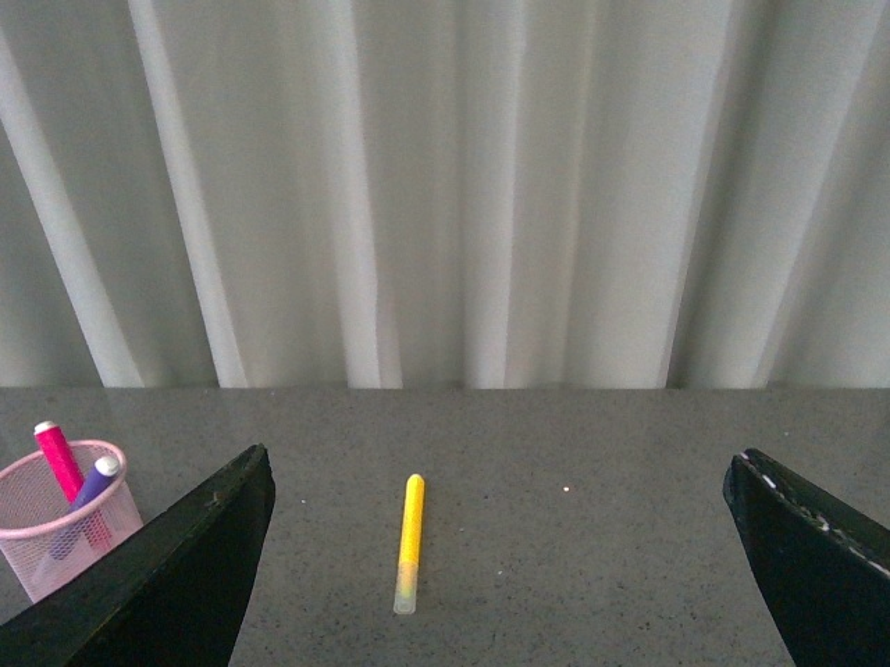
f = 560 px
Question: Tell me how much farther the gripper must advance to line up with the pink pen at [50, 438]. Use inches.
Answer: Approximately 9.0 in.

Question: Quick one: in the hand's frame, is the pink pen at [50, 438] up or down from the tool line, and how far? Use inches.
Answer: It's 7.4 in down in the gripper's frame.

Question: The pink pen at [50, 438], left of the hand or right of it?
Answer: Should be left.

